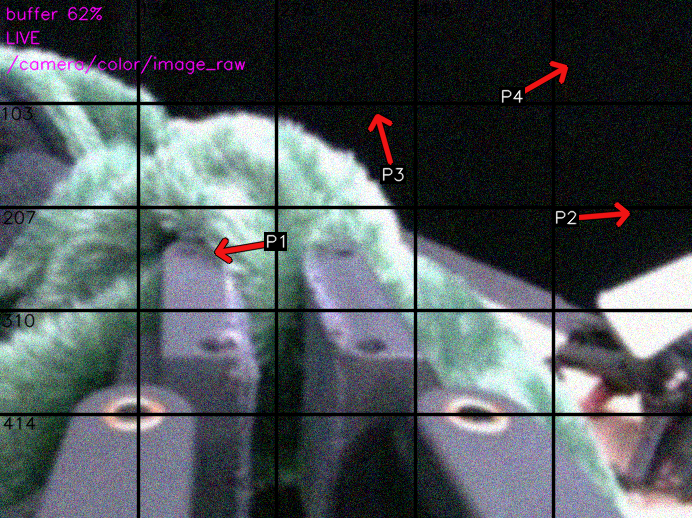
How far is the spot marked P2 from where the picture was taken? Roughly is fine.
1.4 meters.

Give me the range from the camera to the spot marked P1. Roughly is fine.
0.1 meters.

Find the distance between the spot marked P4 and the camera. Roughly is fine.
1.3 meters.

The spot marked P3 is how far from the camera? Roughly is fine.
1.5 meters.

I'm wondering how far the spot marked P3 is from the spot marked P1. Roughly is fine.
1.4 meters.

